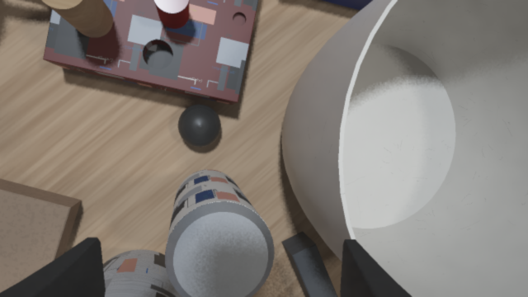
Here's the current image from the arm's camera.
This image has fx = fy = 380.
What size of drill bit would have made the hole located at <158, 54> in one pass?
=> 0.8 inches
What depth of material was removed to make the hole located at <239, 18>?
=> 0.2 inches
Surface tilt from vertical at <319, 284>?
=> 90°
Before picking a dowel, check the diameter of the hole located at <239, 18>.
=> 0.4 inches
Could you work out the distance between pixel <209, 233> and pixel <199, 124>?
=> 4.5 inches
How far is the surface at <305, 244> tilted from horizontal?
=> 89°
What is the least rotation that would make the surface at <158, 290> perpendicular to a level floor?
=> 3°
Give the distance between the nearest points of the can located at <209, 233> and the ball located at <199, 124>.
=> 0.8 inches
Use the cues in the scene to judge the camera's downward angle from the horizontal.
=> 78°
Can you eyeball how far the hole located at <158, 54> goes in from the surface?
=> 0.7 inches
